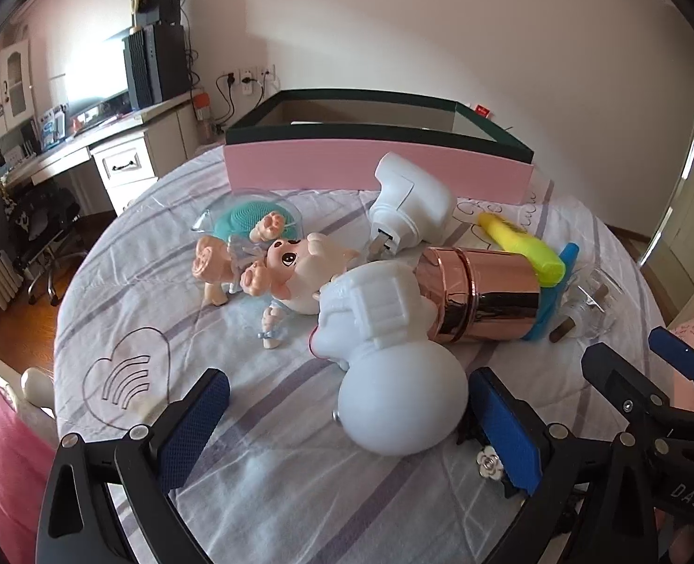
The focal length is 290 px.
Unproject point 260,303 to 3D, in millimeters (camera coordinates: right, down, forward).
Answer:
(-45, 11, 147)

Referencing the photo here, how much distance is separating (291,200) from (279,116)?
0.204 m

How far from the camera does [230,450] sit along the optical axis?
0.299 ft

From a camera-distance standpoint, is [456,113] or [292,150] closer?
[292,150]

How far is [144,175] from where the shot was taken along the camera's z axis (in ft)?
2.695

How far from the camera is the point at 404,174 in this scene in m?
0.165

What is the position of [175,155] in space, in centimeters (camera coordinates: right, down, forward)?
(-69.2, -51.4, 93.6)

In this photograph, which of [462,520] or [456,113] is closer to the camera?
[462,520]

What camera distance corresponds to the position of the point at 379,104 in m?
0.375

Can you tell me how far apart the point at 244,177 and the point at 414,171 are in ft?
0.485

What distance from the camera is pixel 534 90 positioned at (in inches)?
40.99

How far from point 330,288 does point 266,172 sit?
0.556 feet

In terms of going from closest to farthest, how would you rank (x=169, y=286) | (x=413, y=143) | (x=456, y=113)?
(x=169, y=286) < (x=413, y=143) < (x=456, y=113)

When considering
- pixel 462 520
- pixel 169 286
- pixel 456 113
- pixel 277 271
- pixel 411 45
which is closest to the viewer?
pixel 462 520

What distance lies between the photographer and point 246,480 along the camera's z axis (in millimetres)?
83

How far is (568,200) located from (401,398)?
34.2cm

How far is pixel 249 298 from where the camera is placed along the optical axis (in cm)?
14.9

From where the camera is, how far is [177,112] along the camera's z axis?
88.0 cm

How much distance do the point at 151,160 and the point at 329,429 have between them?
1095mm

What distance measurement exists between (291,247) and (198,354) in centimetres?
6.9

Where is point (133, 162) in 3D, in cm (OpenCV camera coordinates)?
(-77.5, -44.3, 77.1)

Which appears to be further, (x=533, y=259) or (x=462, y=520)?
(x=533, y=259)

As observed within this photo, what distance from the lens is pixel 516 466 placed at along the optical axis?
0.199 ft
